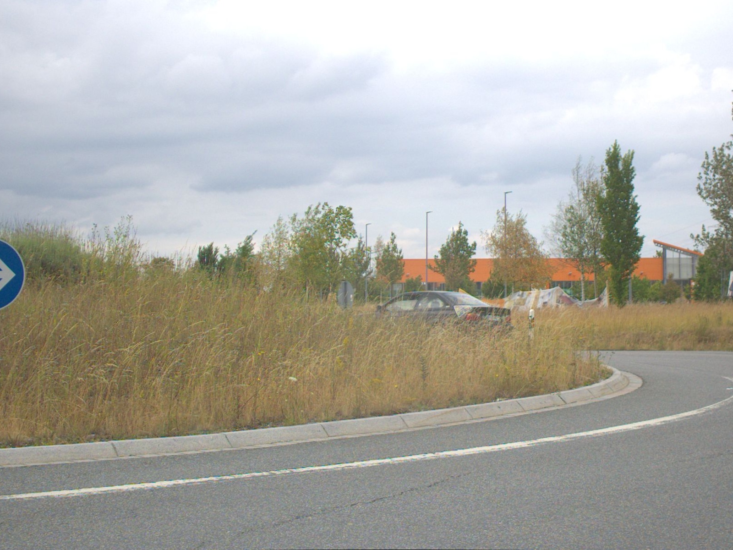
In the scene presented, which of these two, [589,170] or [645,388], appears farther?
[589,170]

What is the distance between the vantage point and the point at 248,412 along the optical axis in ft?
43.8

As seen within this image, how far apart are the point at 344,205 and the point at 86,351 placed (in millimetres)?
60486

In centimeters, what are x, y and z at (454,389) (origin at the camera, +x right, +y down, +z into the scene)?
(86, 111, 1528)

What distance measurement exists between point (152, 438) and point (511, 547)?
4852mm

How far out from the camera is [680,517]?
901 centimetres

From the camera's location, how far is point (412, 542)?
8112 millimetres

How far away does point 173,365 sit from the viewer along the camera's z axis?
50.5ft

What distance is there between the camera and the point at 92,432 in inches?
485

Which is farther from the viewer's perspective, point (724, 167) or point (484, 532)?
point (724, 167)

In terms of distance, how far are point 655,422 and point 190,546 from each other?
7155 mm

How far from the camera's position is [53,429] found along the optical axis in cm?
1226

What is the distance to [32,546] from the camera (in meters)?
8.03

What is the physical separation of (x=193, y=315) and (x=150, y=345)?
1562mm

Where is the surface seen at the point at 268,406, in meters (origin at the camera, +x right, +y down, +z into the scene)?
(-0.83, 1.10, 13.26)

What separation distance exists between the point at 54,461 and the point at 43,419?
1130mm

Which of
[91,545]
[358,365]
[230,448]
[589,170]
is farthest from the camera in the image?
[589,170]

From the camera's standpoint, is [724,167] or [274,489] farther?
[724,167]

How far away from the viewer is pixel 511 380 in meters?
16.6

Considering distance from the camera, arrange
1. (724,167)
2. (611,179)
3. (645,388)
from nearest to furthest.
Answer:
(645,388), (724,167), (611,179)

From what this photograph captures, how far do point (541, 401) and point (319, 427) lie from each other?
3.32 metres

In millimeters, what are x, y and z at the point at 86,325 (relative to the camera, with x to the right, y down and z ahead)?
(-3011, 537, 16908)

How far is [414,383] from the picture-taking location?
15193 mm
